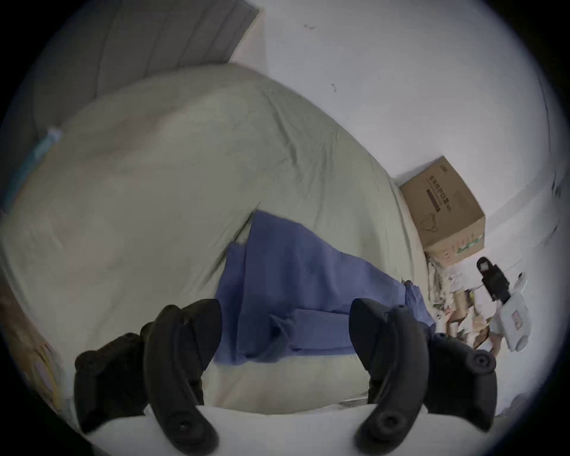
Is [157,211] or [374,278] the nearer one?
[157,211]

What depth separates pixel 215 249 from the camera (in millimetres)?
165

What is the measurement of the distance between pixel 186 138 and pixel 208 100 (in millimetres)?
170

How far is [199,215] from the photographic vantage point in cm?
17.2

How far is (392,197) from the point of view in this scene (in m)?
0.77

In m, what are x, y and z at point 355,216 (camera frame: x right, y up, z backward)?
(0.168, 0.029, -0.380)

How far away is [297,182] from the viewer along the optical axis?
0.30m

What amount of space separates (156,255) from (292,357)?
6.95 inches

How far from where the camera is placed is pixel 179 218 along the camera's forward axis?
0.16 m

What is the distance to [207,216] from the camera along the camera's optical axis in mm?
177

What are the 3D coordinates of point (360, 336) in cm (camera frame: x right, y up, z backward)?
(4.4, -6.4, -8.0)

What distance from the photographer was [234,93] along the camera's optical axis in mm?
364

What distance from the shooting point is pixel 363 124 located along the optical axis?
0.86 m

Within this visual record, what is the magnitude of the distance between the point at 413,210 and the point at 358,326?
1283 millimetres

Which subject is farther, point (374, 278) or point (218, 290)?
point (374, 278)

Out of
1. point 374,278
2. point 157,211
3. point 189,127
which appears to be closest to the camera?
point 157,211

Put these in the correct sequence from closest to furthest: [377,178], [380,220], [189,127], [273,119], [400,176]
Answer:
[189,127] < [273,119] < [380,220] < [377,178] < [400,176]

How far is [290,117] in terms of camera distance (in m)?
0.47

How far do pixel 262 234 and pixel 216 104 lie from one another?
326mm

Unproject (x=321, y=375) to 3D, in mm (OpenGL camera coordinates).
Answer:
(46, -184, -157)

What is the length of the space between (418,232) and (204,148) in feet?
4.03

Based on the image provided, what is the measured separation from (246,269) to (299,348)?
105 millimetres
